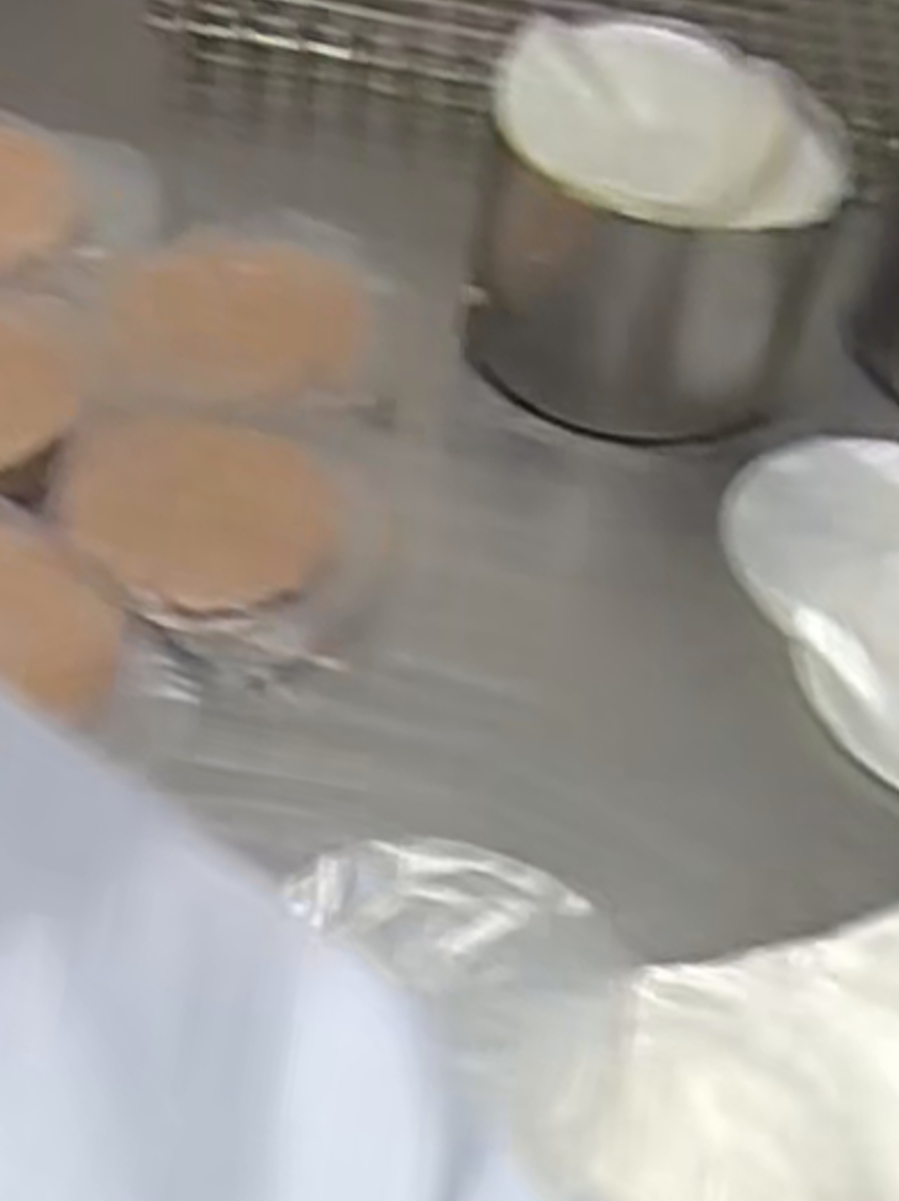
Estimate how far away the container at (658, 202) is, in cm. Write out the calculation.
Endpoints: (658, 18), (658, 441)
Actual size ≈ 17.3 cm
Apparent size = 441 - 18 = 423 px
Focal length ≈ 1730 px
Distance from the camera = focal length · actual size / apparent size = 1730 · 17.3 / 423 = 70.8 cm
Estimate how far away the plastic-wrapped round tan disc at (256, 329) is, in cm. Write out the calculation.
Endpoints: (102, 314), (376, 323)
Actual size ≈ 10.8 cm
Apparent size = √((376 - 102)² + (323 - 314)²) = 274 px
Distance from the camera = focal length · actual size / apparent size = 1730 · 10.8 / 274 = 68.2 cm
